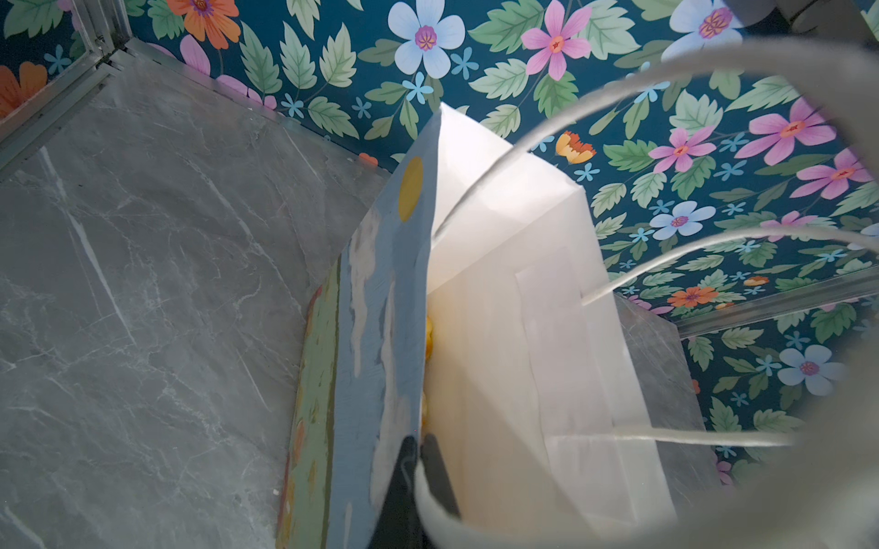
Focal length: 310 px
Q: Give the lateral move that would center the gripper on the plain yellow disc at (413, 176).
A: For the plain yellow disc at (413, 176): 0.2 centimetres to the left.
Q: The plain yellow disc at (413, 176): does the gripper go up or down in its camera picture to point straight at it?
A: Head up to aim at the plain yellow disc at (413, 176).
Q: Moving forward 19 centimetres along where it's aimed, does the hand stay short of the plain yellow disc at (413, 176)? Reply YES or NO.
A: NO
